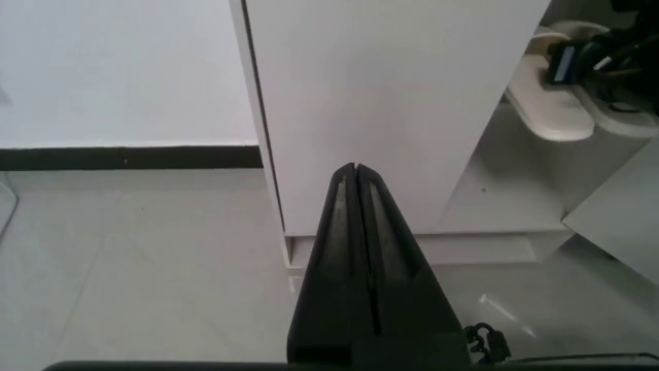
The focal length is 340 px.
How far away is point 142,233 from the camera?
58.5cm

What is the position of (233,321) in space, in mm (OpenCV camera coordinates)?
(-140, 197, 510)

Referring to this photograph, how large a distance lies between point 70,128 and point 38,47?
146mm

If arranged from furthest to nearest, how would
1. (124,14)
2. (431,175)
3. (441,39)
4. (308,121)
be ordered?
(124,14) > (431,175) > (308,121) > (441,39)

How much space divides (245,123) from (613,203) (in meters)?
0.544

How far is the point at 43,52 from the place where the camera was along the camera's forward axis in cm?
48.3

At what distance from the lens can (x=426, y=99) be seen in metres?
0.285

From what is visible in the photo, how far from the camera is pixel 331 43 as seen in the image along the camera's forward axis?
244mm

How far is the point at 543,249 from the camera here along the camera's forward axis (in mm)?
553

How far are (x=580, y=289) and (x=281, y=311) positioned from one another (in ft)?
1.618

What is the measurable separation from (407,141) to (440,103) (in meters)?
0.049

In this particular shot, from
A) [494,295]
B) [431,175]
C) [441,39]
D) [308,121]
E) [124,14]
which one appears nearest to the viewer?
[441,39]

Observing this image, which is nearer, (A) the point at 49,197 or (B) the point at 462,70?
(B) the point at 462,70

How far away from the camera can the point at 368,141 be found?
322mm

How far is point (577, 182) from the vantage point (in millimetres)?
450

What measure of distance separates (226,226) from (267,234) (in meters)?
0.076

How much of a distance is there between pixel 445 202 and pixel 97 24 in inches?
20.53

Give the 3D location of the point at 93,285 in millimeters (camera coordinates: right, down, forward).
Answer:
(-372, 151, 535)

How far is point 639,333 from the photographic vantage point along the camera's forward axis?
510mm

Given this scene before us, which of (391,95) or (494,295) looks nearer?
(391,95)

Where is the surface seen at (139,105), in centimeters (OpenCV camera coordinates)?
(-30.8, -14.3, 55.3)

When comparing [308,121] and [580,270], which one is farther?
[580,270]

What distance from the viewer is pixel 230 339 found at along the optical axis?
1.627 feet
